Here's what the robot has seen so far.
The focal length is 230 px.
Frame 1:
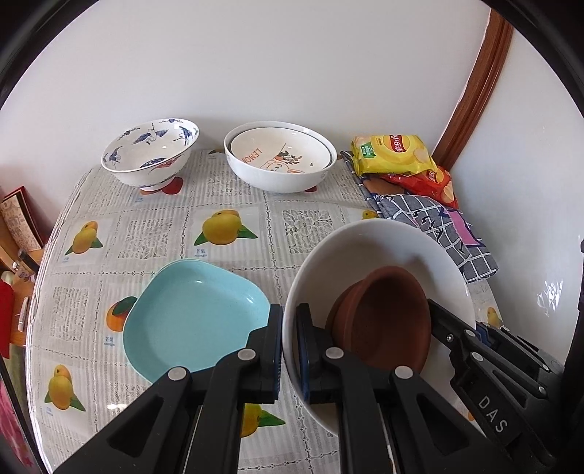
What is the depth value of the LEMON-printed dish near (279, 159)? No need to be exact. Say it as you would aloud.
four hundred sixteen millimetres
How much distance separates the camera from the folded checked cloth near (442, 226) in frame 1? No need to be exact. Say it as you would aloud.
three hundred sixty-eight millimetres
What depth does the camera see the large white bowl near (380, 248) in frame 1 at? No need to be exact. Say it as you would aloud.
one hundred thirty millimetres
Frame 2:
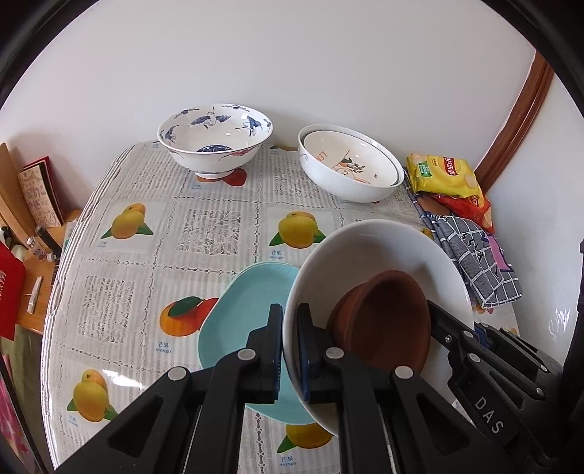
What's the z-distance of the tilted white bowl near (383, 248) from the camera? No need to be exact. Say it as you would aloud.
one hundred thirty millimetres
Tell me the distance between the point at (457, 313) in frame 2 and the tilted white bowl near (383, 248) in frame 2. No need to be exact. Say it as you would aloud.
seventy millimetres
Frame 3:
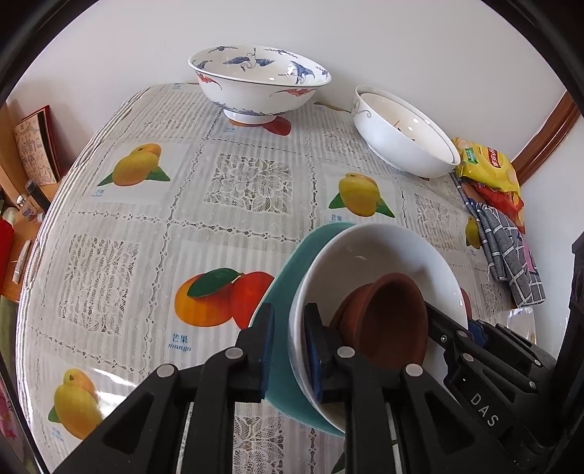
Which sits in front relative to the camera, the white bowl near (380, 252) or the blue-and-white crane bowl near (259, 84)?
the white bowl
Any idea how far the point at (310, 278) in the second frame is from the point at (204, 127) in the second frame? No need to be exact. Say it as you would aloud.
three hundred eighty-one millimetres
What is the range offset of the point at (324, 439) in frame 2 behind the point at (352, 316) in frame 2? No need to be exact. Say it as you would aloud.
seventy-eight millimetres
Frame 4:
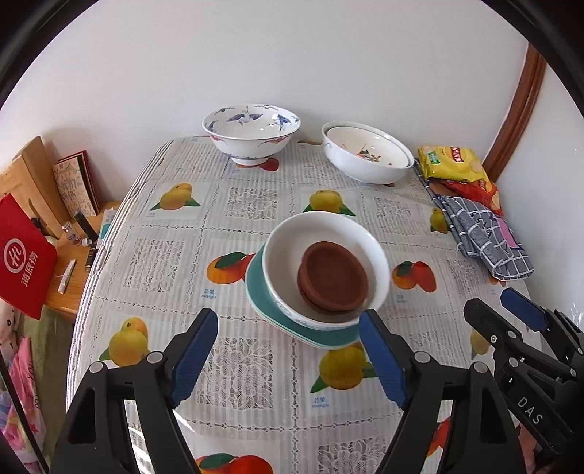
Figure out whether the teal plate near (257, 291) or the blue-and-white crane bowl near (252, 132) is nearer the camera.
the teal plate
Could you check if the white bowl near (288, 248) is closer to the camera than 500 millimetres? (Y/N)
Y
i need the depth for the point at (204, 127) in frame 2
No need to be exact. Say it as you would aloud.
three hundred forty-seven millimetres
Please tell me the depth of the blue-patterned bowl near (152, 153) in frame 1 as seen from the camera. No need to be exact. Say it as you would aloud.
three hundred fifty-two millimetres
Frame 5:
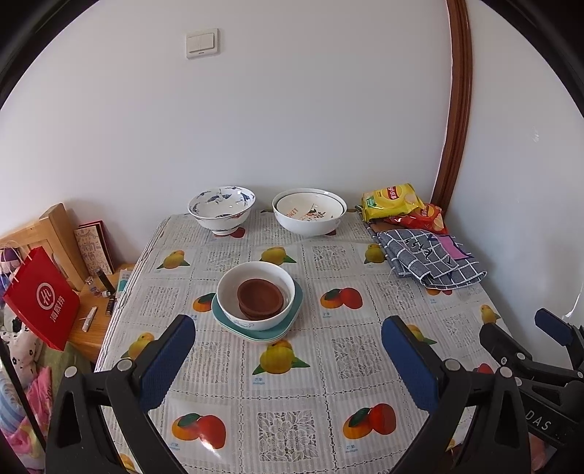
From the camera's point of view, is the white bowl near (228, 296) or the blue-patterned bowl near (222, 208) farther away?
the blue-patterned bowl
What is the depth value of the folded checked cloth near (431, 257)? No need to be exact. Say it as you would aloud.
four hundred eighty millimetres
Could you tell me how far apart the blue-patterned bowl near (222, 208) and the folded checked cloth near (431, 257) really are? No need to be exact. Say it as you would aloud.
five hundred eighty-nine millimetres
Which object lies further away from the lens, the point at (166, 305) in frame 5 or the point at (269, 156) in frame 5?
the point at (269, 156) in frame 5
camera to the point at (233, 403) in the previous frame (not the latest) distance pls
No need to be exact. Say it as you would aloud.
one hundred eighty-three millimetres
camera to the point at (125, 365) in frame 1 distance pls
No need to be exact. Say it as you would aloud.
one hundred eighty-four millimetres
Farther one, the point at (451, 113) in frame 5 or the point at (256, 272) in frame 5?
the point at (451, 113) in frame 5
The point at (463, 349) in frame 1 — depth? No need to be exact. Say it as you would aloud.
eighty-four millimetres
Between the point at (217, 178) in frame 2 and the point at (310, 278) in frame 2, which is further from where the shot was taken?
the point at (217, 178) in frame 2
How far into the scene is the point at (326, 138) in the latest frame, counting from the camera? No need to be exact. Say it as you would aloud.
five hundred eighty-six millimetres
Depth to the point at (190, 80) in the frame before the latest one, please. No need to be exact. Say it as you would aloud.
three hundred forty-six millimetres
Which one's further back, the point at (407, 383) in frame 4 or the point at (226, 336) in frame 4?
the point at (226, 336) in frame 4
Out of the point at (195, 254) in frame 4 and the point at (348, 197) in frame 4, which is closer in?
the point at (195, 254) in frame 4
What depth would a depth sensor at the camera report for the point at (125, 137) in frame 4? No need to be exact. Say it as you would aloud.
four hundred fifteen millimetres
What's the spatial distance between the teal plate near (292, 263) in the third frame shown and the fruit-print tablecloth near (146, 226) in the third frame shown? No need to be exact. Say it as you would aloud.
one hundred twenty-nine millimetres
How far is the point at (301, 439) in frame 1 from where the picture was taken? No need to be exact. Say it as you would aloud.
one hundred seventy-nine millimetres
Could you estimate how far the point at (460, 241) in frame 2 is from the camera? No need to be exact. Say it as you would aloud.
three hundred nine millimetres
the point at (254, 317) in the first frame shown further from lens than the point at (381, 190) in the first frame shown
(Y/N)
N
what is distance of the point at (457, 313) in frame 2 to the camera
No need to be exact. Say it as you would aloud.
one hundred fourteen millimetres
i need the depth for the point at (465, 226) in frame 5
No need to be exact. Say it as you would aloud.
six hundred six millimetres
